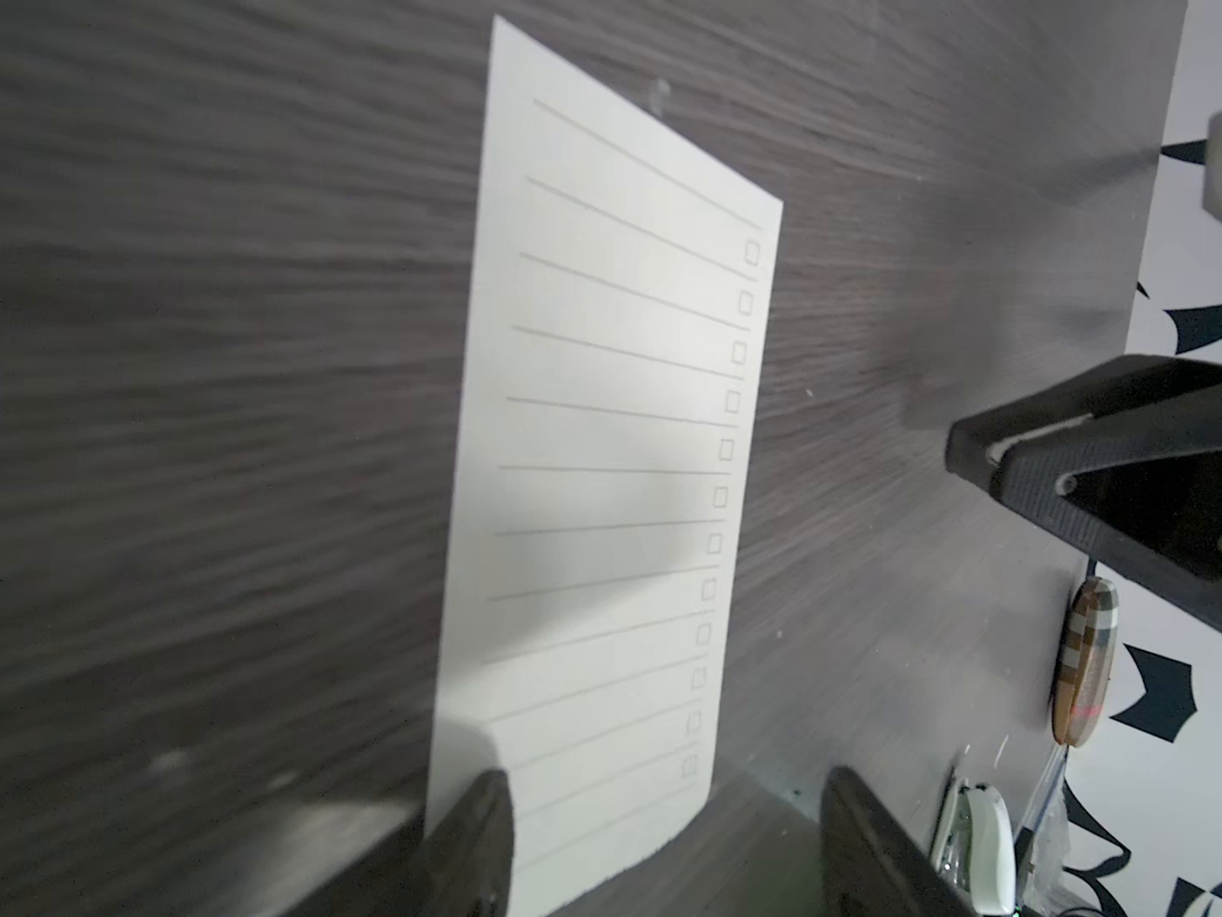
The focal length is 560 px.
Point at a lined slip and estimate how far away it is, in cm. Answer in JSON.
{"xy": [626, 236], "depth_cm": 9.6}
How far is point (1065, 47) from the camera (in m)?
0.256
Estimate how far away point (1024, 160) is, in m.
0.239
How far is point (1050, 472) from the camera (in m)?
0.151
